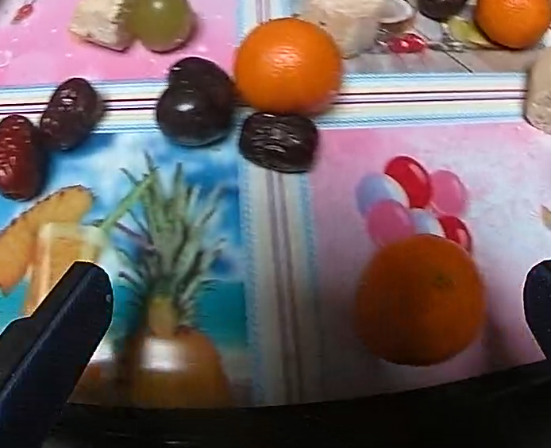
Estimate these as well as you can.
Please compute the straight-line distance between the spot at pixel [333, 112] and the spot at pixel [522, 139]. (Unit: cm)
7.7 centimetres.
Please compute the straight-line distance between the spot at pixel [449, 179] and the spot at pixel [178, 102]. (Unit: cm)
9.7 centimetres.
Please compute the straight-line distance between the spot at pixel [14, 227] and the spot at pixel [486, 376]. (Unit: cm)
16.0 centimetres.
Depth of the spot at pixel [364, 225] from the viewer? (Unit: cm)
15.9 centimetres.
